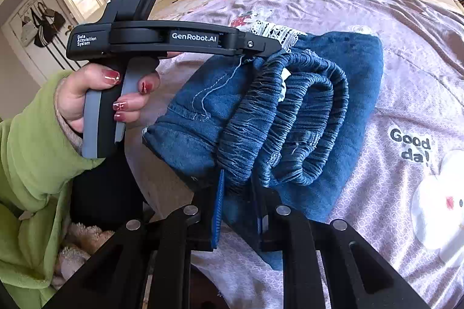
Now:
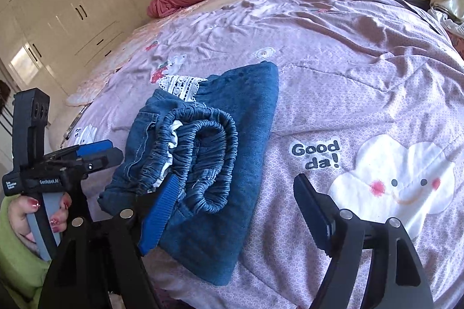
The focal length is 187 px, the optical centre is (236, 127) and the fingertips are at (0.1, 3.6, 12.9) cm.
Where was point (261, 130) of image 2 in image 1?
[369, 101]
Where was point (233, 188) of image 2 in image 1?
[330, 157]
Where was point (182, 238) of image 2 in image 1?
[250, 204]
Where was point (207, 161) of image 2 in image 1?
[305, 120]
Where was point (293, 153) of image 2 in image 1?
[391, 137]
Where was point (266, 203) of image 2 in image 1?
[356, 184]
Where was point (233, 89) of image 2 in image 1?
[337, 51]
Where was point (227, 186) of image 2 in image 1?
[326, 154]
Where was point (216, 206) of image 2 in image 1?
[310, 178]
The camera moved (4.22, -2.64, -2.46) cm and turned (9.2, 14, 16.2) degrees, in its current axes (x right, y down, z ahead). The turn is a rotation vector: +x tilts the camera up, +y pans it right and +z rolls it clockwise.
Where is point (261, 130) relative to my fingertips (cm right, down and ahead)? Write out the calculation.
In image 1: (369, 101)
Lens distortion: too large to triangulate
Depth ≈ 16.5 cm
Right of the camera = (x - centre x) · depth / focal length = (261 - 236) · 16.5 / 187 = 2.2 cm
Down from the camera = (y - centre y) · depth / focal length = (130 - 127) · 16.5 / 187 = 0.3 cm
From the fingertips = (right, down, depth) - fingertips = (2.2, 0.3, 16.5) - (0.1, 3.6, 12.9) = (2.1, -3.3, 3.6) cm
Would closing now pinch that exact spot? no
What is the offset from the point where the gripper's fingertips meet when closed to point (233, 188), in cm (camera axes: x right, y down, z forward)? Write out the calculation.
In image 1: (330, 157)
Lens distortion: too large to triangulate
Depth ≈ 14.4 cm
Right of the camera ≈ -0.2 cm
Down from the camera ≈ 4.9 cm
From the fingertips = (right, down, depth) - fingertips = (-0.2, 4.9, 14.4) - (0.1, 3.6, 12.9) = (-0.3, 1.3, 1.5) cm
Would closing now pinch that exact spot? maybe
